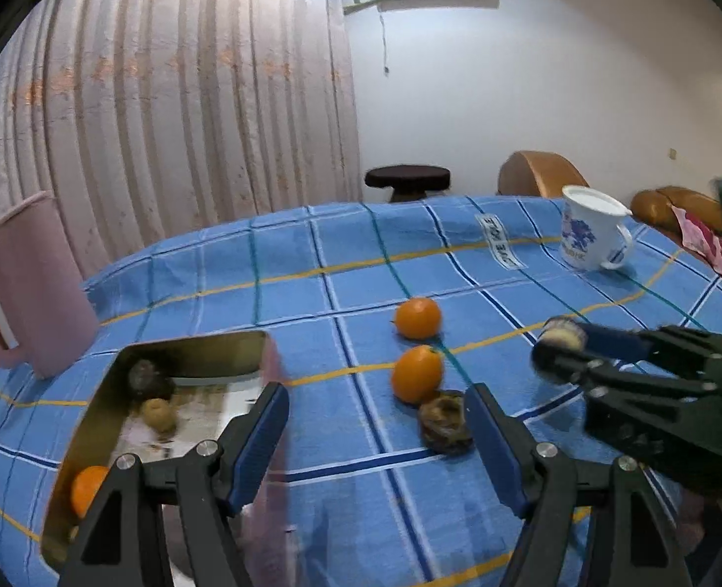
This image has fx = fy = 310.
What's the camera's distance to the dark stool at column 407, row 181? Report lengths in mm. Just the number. 1937
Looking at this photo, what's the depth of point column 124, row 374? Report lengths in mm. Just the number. 190
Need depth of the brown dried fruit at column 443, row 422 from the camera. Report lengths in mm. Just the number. 156
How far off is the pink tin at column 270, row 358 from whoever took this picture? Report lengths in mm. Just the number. 182
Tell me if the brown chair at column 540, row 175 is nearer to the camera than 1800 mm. yep
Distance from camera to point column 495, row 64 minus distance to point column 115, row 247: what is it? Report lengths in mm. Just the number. 932
